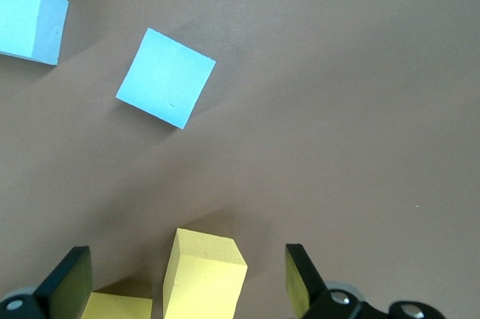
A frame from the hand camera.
### what sideways move puts the gripper in line with the yellow cube at <206, 268>, in centimeters?
right 0.9 cm

### Current distance from fingertips to the light blue matte foam cube at <8, 12>, in centimeters?
21.7 cm

### depth from camera for the yellow cube at <206, 268>
I need it in centimeters.
27.8 cm

### As the gripper's camera sees it, which way, up or down, to aim at the yellow cube at <206, 268>?
down

